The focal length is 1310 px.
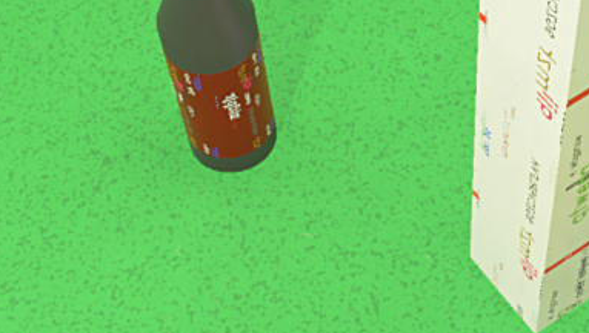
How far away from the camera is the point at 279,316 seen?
0.675m

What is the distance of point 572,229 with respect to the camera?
0.583 meters

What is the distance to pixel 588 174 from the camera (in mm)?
548

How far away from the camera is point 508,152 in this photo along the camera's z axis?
564 millimetres

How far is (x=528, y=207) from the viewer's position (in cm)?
57.6

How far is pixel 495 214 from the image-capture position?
24.25 inches

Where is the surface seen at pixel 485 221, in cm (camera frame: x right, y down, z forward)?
(9.3, 2.7, 63.5)

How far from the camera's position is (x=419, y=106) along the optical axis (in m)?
0.739

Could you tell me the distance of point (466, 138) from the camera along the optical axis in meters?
0.724

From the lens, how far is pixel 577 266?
619 millimetres
